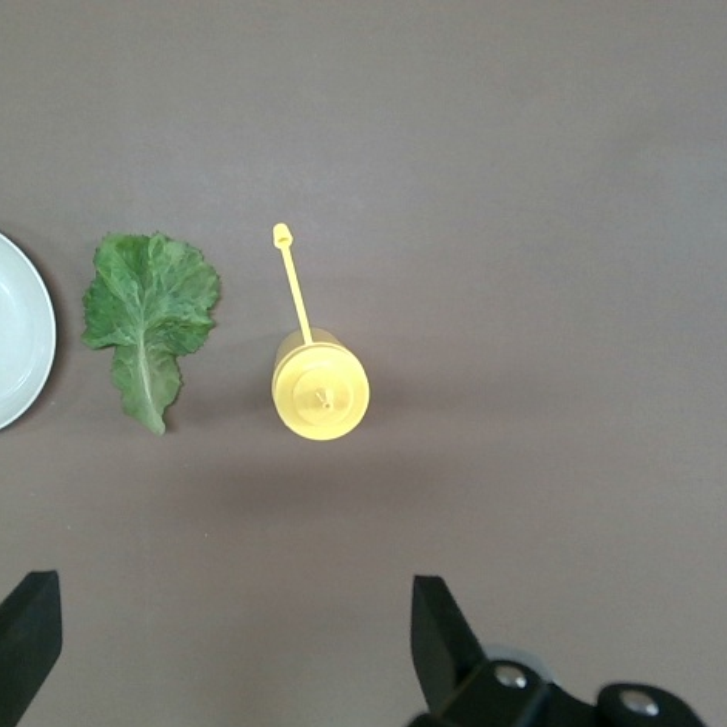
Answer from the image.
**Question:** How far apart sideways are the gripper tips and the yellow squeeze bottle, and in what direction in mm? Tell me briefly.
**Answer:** Maybe 37 mm to the right.

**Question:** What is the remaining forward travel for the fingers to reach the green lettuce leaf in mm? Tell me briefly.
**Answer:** About 370 mm along the axis.

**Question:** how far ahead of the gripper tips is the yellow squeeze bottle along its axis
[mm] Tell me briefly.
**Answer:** Roughly 214 mm ahead of the tips.

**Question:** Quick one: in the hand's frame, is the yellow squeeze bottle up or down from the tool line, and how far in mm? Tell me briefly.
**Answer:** Approximately 25 mm up.

